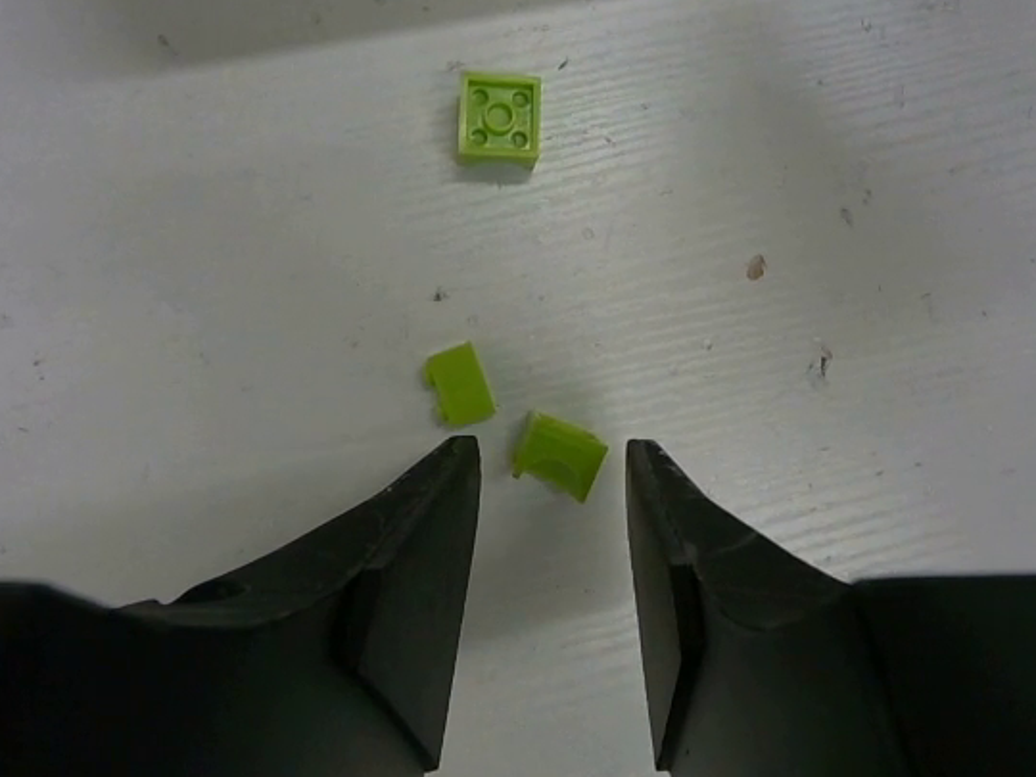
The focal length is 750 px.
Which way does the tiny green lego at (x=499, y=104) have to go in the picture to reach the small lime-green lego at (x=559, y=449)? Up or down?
down
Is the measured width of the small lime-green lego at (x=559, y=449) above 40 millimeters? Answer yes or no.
no
